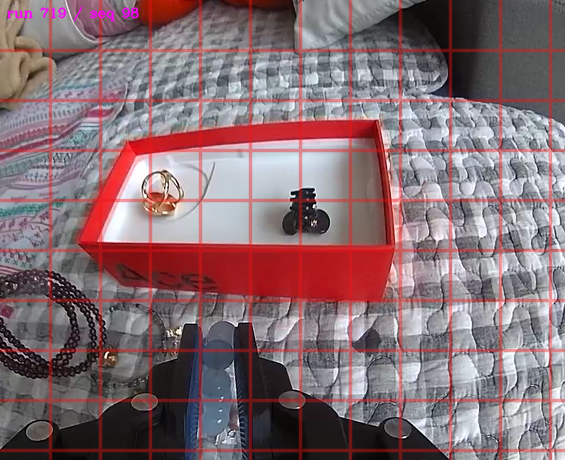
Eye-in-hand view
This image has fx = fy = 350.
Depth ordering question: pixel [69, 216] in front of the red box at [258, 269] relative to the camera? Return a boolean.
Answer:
false
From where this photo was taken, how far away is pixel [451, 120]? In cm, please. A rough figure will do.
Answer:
28 centimetres
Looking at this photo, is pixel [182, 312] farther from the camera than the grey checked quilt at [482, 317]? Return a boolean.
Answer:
true
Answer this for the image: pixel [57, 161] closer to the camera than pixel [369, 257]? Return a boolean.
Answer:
false
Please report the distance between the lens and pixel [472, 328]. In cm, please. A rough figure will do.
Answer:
18 centimetres
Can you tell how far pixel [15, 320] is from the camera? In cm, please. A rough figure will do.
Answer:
23 centimetres
